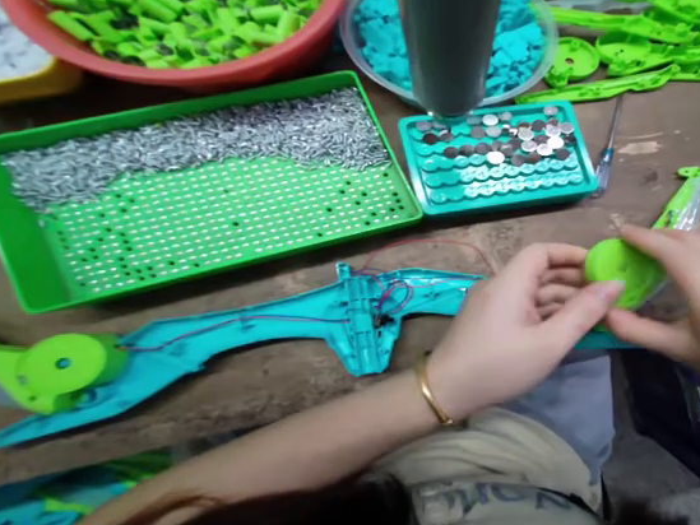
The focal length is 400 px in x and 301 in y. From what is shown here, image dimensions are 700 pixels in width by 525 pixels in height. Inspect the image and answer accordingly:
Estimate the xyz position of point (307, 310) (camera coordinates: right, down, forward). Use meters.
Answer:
(-0.025, 0.045, 0.317)

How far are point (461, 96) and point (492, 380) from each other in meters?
0.174

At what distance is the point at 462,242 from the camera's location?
0.987ft

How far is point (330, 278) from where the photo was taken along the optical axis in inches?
12.76

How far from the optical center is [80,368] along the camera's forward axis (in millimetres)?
331

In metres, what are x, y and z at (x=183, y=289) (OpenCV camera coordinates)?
(-0.108, 0.025, 0.351)

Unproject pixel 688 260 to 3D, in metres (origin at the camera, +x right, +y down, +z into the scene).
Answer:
(0.162, 0.000, 0.158)

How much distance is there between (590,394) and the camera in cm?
38.4

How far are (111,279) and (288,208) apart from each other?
13.1cm

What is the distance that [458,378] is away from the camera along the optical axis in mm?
190

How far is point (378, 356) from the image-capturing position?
0.963 ft

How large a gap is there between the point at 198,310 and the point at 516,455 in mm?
289

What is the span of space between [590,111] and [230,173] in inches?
11.26

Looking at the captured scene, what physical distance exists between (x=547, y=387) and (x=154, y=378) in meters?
0.322

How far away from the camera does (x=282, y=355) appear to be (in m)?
0.332

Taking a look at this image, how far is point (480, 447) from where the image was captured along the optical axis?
1.056 feet

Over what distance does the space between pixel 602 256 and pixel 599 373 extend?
0.291m

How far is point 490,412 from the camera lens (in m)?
0.358
